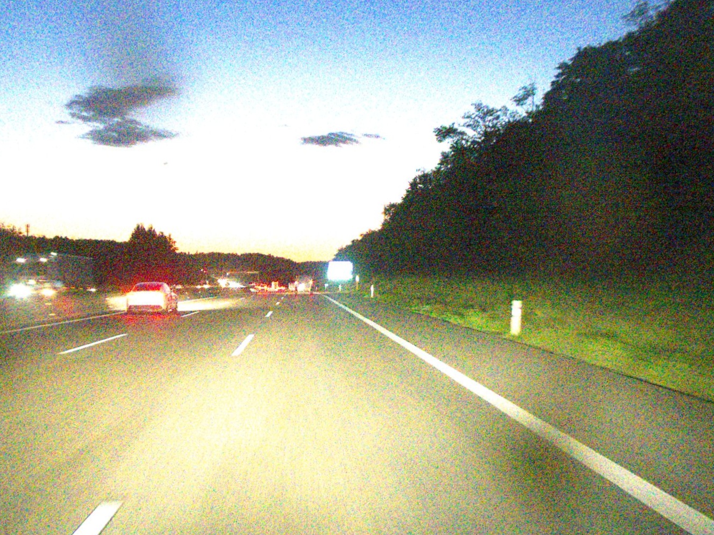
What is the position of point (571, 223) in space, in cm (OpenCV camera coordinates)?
(1100, -216, 4476)

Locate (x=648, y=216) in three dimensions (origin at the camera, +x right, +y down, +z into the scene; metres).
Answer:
(10.05, -1.66, 30.19)

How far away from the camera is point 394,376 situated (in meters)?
13.9

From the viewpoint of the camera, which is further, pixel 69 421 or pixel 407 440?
pixel 69 421

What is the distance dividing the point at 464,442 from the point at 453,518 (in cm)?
282

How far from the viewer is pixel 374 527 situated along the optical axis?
17.8 ft

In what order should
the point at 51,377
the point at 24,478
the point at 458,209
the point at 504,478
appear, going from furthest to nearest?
1. the point at 458,209
2. the point at 51,377
3. the point at 504,478
4. the point at 24,478

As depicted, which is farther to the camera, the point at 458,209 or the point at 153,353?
the point at 458,209

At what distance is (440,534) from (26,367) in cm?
1093

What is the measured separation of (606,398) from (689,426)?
2109 millimetres

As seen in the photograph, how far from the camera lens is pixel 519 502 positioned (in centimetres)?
607

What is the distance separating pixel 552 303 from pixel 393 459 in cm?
2733

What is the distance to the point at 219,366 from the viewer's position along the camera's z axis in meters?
15.0

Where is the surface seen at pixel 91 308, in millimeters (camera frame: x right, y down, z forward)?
(-12285, 1818, 39315)

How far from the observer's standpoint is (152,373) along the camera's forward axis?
13716mm

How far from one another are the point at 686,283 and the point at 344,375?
583 inches

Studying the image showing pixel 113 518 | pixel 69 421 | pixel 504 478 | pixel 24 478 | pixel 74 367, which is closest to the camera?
pixel 113 518

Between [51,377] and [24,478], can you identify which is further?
[51,377]

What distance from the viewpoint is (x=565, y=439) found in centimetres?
862

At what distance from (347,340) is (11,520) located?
16.5 m

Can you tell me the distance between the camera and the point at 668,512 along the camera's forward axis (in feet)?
19.4

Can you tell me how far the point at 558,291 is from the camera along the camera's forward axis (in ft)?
116

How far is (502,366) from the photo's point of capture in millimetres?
15694
